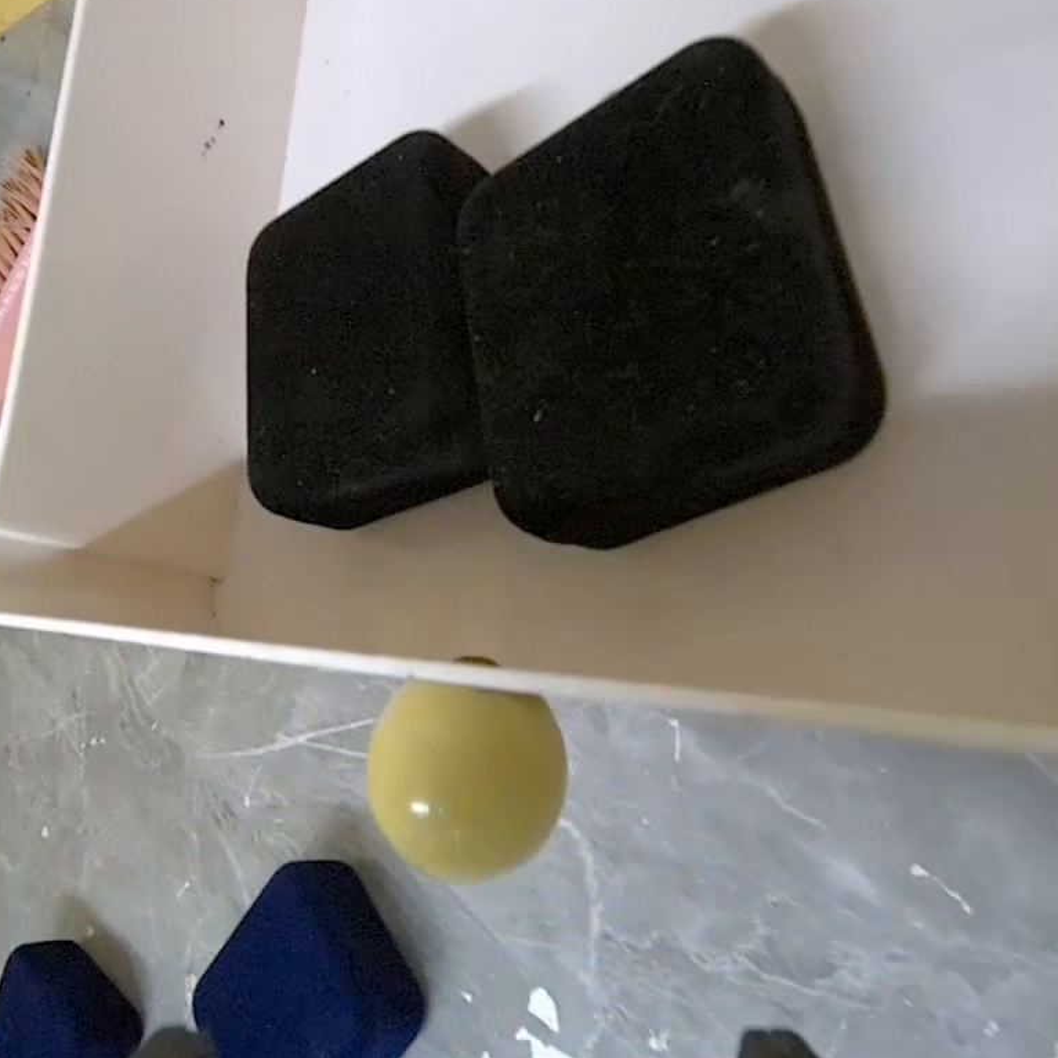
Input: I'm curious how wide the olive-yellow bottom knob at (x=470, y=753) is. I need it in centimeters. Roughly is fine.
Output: around 3 cm
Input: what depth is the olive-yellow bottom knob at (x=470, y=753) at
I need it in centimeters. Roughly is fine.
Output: around 13 cm
